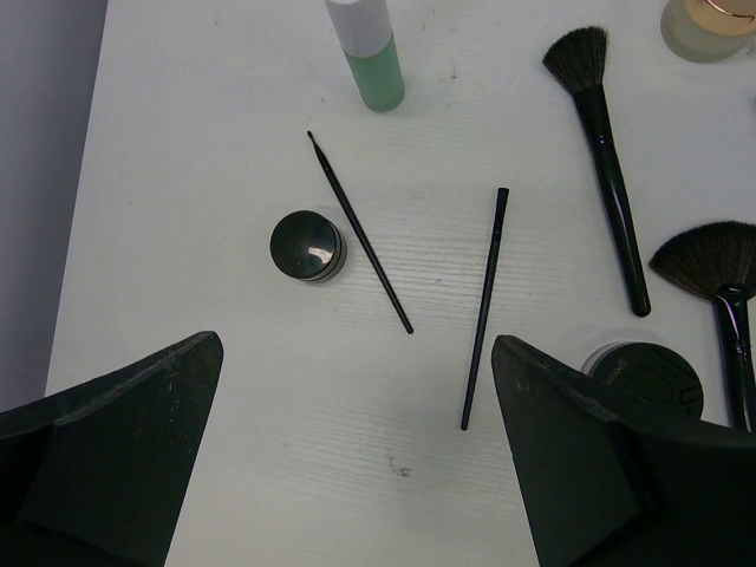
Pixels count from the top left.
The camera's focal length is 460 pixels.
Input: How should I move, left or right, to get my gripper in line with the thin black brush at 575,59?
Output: right
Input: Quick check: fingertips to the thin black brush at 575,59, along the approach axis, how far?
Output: around 22.3 cm
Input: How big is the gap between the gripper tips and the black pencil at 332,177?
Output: around 20.5 cm
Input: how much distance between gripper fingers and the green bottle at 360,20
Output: around 17.2 cm
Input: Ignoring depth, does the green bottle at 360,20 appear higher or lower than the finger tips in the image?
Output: higher
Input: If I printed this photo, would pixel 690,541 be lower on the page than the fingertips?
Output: yes
